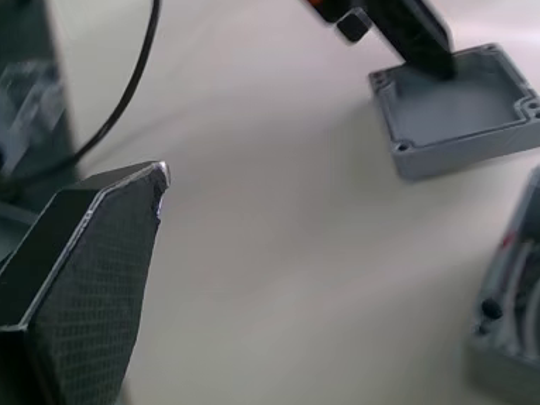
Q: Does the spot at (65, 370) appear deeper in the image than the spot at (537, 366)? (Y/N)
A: N
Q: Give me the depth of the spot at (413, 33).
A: 25.1 cm
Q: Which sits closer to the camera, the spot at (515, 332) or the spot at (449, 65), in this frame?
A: the spot at (515, 332)
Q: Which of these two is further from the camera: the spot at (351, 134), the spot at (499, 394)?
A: the spot at (351, 134)
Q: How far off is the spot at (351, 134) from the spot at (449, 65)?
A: 6.0 cm
